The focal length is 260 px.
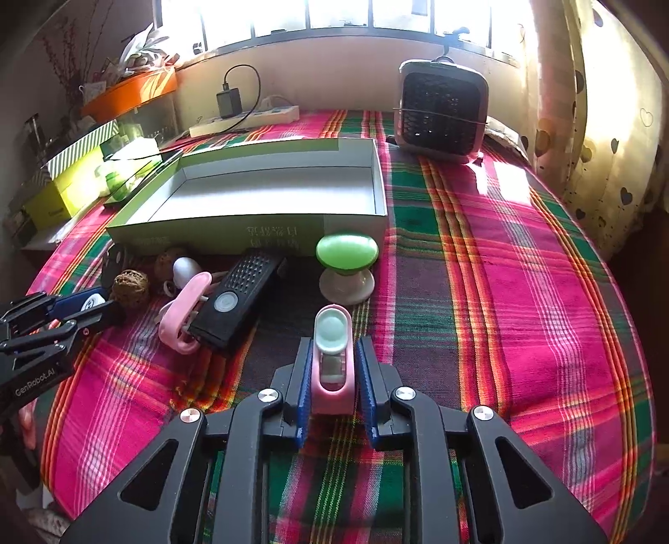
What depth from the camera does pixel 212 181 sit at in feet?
0.882

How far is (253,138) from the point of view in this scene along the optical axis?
1.235ft

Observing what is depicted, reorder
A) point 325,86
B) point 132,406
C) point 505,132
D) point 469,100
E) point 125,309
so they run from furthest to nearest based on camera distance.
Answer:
point 325,86, point 505,132, point 469,100, point 125,309, point 132,406

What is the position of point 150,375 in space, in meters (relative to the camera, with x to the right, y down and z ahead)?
(-0.109, 0.057, 0.118)

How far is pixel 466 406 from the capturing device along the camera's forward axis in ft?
0.340

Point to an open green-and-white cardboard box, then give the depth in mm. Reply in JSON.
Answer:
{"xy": [208, 238], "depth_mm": 166}

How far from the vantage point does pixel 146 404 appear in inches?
4.13

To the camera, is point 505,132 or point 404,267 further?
point 505,132

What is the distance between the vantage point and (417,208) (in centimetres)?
21.3

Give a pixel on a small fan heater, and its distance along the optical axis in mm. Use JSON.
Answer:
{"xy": [443, 112], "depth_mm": 237}

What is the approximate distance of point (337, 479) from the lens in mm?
86

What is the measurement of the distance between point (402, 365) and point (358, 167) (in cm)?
21.7

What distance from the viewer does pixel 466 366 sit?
0.388 ft

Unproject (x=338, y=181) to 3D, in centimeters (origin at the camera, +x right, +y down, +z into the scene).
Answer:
(0.6, -9.9, 24.2)

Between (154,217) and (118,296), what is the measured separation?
13.0cm

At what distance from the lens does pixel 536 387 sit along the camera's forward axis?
0.332 feet

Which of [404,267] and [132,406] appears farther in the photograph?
[404,267]

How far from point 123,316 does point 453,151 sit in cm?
37.8

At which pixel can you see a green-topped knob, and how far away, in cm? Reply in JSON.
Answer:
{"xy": [346, 250], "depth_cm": 13.5}

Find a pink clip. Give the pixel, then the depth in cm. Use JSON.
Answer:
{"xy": [183, 317], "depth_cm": 11.8}

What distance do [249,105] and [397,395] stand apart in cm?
68.8
